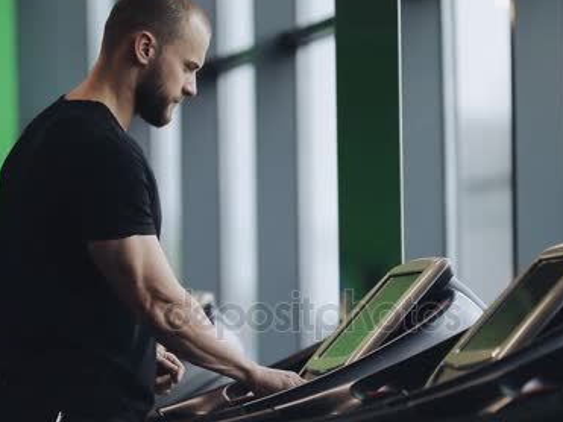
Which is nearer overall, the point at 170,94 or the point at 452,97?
the point at 170,94

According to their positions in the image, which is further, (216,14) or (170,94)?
(216,14)

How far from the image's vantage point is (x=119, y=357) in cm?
364

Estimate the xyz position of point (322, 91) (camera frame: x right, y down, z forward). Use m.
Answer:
(0.19, -0.55, 10.44)

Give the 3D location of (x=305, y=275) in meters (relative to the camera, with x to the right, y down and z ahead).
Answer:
(0.11, 0.30, 10.58)

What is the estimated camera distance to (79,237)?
3622 millimetres

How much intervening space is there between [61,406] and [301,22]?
7039 mm

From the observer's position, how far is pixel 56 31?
45.0ft

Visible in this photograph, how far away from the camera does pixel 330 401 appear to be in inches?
140

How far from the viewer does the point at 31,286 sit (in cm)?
362

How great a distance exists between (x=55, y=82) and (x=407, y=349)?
9.99m

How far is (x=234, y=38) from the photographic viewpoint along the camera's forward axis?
11468 millimetres

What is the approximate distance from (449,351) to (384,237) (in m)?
4.60

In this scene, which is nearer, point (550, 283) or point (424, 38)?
point (550, 283)

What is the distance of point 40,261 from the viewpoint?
3.62 metres

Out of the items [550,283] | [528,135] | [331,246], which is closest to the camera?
[550,283]

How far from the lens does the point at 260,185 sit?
10822 mm

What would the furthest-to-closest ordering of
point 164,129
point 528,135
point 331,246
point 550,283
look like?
point 164,129 > point 331,246 > point 528,135 > point 550,283

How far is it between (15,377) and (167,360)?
80 cm

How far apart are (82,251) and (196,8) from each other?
609 millimetres

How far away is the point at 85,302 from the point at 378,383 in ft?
1.64

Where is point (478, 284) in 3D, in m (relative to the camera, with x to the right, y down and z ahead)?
(0.77, 0.29, 8.77)

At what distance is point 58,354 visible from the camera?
11.8 feet
